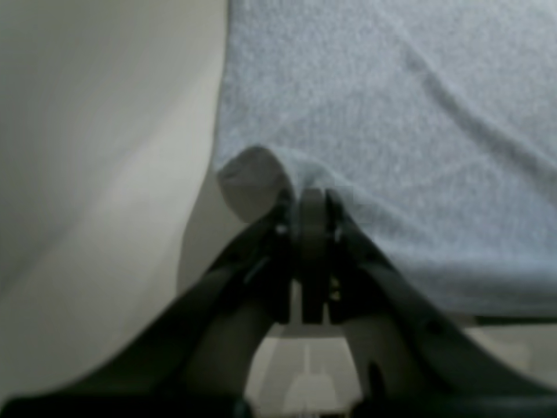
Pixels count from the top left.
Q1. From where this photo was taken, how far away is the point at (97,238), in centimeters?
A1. 16.6 centimeters

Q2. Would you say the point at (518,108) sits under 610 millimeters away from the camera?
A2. yes

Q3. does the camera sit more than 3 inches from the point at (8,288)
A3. yes

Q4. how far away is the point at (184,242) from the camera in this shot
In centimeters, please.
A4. 17.1 centimeters

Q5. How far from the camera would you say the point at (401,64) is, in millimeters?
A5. 238 millimeters

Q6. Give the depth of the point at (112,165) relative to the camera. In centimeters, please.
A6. 17.6 centimeters

